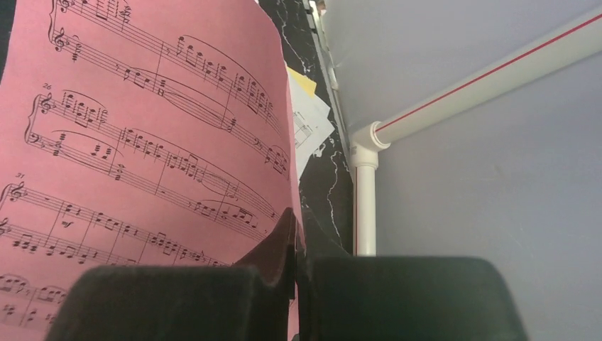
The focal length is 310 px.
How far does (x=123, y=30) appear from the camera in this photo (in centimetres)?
17.2

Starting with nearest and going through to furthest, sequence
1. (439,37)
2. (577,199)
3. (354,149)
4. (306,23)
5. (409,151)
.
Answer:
(577,199) < (439,37) < (409,151) < (354,149) < (306,23)

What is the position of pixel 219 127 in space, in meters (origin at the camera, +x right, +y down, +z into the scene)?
(-0.051, -0.028, 0.190)

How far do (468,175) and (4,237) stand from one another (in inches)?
13.63

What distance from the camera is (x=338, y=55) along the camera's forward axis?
434mm

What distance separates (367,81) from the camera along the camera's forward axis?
39.0cm

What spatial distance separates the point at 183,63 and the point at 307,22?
267 mm

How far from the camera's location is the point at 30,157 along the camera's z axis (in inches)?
6.69

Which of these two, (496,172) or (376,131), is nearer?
(496,172)

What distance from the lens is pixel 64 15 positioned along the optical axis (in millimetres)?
163

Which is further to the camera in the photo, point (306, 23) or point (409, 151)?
point (306, 23)

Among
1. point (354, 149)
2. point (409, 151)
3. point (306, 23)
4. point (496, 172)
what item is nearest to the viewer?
point (496, 172)

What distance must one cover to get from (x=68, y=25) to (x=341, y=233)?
0.971 ft

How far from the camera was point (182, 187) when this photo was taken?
0.636 feet

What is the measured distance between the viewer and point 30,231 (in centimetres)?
17.3

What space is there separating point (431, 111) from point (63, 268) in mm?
308

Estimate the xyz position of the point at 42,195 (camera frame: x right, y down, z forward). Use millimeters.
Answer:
(-148, 13, 174)

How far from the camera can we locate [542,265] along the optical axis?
0.25 m

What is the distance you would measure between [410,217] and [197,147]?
0.855 ft

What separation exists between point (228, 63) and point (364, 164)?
0.723ft

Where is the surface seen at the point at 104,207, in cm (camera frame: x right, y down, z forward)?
(-11.9, 2.0, 18.4)

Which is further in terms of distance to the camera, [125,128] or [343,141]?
[343,141]

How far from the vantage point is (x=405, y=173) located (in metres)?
0.35
